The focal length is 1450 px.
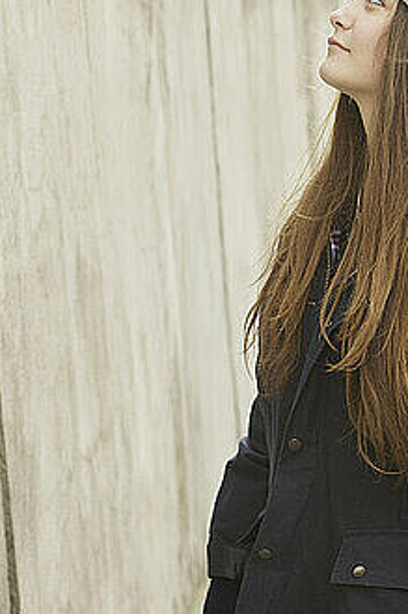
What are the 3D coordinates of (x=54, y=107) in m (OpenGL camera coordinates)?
(-0.30, 0.40, -2.92)

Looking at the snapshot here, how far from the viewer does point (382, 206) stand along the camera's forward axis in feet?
6.81

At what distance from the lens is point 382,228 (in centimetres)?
207

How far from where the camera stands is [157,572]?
3.74m

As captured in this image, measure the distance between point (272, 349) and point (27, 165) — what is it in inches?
29.2

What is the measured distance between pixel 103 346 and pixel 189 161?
3.95 feet

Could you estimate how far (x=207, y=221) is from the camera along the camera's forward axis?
4.56 metres

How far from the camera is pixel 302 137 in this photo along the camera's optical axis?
7562 millimetres

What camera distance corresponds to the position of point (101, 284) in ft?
10.6

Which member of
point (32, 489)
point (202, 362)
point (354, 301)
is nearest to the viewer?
point (354, 301)

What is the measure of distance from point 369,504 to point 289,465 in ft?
0.44

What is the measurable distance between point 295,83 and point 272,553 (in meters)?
5.36

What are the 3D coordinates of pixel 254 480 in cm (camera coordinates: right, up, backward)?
(8, -27, -232)

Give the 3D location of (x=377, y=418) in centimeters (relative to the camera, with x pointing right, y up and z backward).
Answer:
(24, -15, -200)

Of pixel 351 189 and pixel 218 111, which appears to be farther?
pixel 218 111

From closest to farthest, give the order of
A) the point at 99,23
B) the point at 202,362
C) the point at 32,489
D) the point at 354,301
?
1. the point at 354,301
2. the point at 32,489
3. the point at 99,23
4. the point at 202,362

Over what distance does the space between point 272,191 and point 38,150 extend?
3.49 meters

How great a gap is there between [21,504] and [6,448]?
0.13m

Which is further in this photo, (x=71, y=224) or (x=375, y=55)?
(x=71, y=224)

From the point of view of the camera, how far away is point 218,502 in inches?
91.7

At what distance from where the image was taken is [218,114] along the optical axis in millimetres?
4855

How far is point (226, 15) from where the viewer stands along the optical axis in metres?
5.10

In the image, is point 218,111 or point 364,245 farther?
point 218,111
